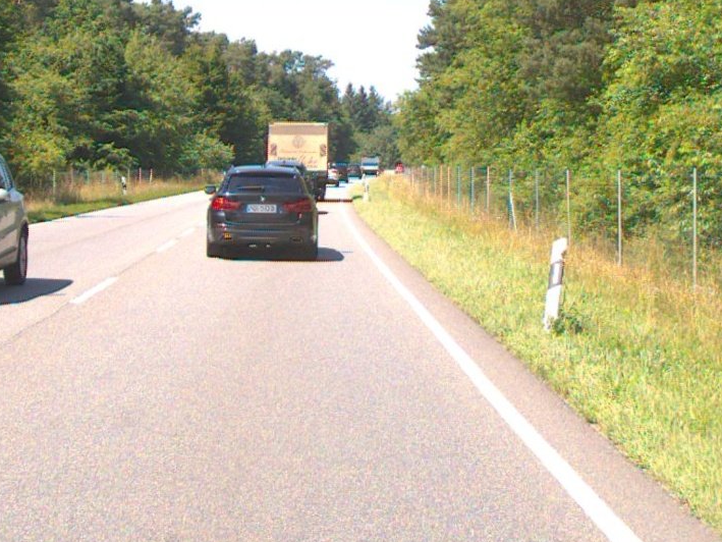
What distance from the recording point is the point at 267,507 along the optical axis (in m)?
7.48

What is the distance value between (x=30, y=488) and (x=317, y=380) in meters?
4.30

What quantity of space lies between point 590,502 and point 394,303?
1091 centimetres

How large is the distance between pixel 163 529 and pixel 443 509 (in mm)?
1308

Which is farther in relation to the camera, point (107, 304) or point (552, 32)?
point (552, 32)

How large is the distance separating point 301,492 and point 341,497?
242mm

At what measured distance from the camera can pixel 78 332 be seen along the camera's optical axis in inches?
583

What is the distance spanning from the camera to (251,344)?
46.6 ft

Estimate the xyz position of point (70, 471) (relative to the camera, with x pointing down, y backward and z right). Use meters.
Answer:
(0.95, -8.27, -1.45)

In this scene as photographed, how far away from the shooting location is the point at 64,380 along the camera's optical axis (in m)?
11.6

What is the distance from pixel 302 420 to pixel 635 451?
82.5 inches

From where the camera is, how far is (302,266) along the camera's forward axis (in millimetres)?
25147

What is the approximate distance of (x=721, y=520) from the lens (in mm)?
7314

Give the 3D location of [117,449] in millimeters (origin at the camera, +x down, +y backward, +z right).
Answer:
(914, -8907, -1314)

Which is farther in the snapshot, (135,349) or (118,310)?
(118,310)

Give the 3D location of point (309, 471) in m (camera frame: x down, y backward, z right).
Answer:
(0.95, -8.30, -0.26)

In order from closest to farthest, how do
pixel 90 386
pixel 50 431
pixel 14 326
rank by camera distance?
pixel 50 431, pixel 90 386, pixel 14 326

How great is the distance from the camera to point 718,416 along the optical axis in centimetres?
925

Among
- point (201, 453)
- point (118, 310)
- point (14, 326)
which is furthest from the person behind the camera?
point (118, 310)

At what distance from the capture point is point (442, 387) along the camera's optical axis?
1154cm

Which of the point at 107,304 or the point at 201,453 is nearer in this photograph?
the point at 201,453

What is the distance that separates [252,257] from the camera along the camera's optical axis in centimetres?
2702

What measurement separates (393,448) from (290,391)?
7.75 ft
